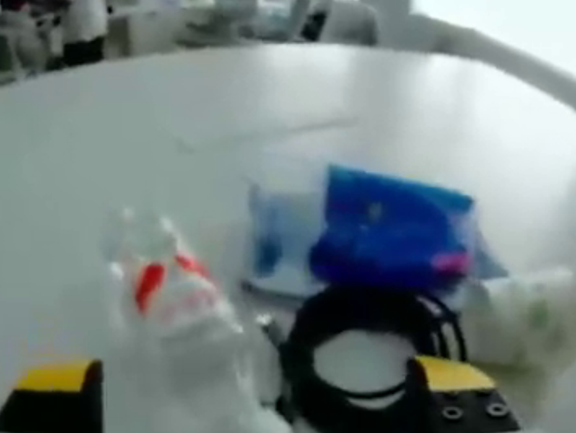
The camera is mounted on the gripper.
Question: Check whether the distance from the camera to the spot at 194,290 is below 40 centimetres.
(A) No (B) Yes
Answer: B

Question: From where this photo was taken, how far away is the spot at 80,258?
(A) 23.8 centimetres (B) 11.9 centimetres
Answer: A

Question: How far into the scene is the spot at 282,401, counting from the camera?
(A) 16.5 centimetres (B) 26.2 centimetres
Answer: A

Question: Depth estimate for the spot at 248,174, please.
(A) 24.7 centimetres (B) 36.0 centimetres (C) 52.5 centimetres
Answer: B

Question: please estimate depth for the spot at 127,388
(A) 8.4 centimetres (B) 16.6 centimetres
Answer: B

Question: Which has the larger distance to the camera, the spot at 181,207 or the spot at 28,357?
(A) the spot at 181,207 (B) the spot at 28,357
Answer: A

Question: The spot at 248,174 is how far from the spot at 194,290?
(A) 20.9 centimetres (B) 10.1 centimetres
Answer: A

